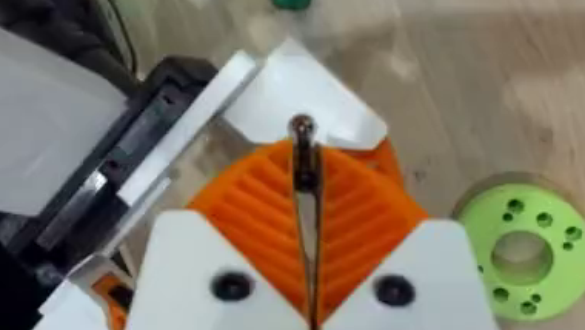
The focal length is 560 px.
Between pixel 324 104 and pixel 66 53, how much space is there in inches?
4.00

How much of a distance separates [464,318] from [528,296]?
0.934 ft

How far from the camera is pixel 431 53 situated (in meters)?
0.362

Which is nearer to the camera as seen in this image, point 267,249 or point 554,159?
point 267,249

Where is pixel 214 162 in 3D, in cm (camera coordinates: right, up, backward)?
(-5.6, 0.2, -40.8)

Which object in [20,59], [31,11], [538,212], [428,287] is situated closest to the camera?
[428,287]

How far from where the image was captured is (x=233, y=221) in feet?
0.473

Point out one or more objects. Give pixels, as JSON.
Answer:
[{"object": "thin dark screw", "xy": [304, 159]}]

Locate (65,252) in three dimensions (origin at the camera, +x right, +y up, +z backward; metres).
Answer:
(-0.092, -0.035, -0.232)

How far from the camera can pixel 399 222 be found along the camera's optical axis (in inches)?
5.51

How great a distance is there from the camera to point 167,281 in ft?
0.394

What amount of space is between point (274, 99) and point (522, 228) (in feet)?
0.724

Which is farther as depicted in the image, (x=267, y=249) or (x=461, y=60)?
(x=461, y=60)

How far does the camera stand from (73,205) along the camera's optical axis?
21.9 centimetres

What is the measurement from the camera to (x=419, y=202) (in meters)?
0.388

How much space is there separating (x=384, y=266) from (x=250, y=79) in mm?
105

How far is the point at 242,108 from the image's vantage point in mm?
215

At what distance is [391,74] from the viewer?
1.219 feet
